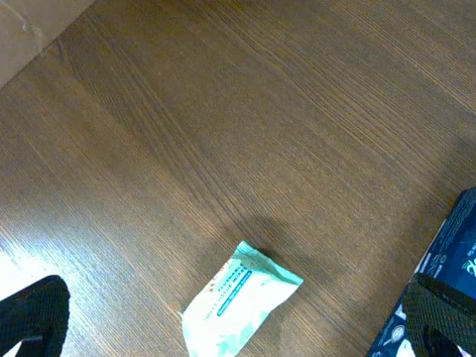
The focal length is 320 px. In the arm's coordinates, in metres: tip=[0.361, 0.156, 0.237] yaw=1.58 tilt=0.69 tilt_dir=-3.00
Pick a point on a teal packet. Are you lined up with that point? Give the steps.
Teal packet: pixel (251, 286)
Where the gripper would land, going straight down: (271, 266)
Offset right in the picture: about -0.018 m
Offset up in the picture: about -0.017 m
Picture right, in the arm's axes = (cos(yaw), sin(yaw)) = (cos(1.58), sin(1.58)) = (-0.009, 1.000)
Picture up, in the arm's axes = (-sin(yaw), cos(yaw)) = (-1.000, -0.009)
Move = offset right * picture right + offset up * picture up = -0.018 * (-0.009, 1.000) + (-0.017) * (-1.000, -0.009) = (0.017, -0.018) m
Goal = tip + move = (0.361, 0.156) + (0.017, -0.018) = (0.378, 0.138) m
Distance to move = sqrt(0.017^2 + (-0.018)^2) = 0.025 m
Lined up (within 0.02 m)? 0.025 >= 0.02, so no
